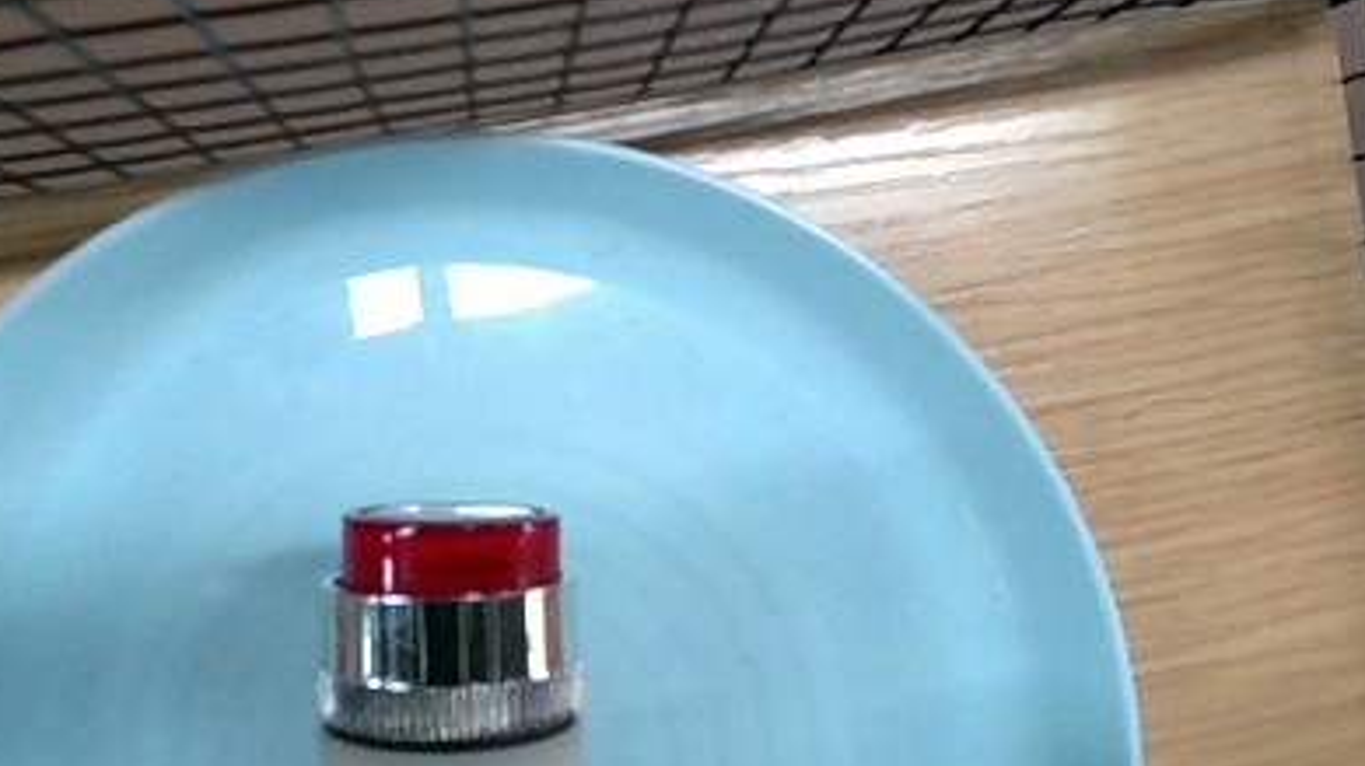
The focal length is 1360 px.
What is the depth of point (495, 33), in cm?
16.1
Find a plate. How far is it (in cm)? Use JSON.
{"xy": [859, 680], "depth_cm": 20.2}
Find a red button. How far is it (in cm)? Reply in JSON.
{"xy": [432, 550], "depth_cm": 13.6}
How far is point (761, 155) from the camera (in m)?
0.206
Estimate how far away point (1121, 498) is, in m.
0.210
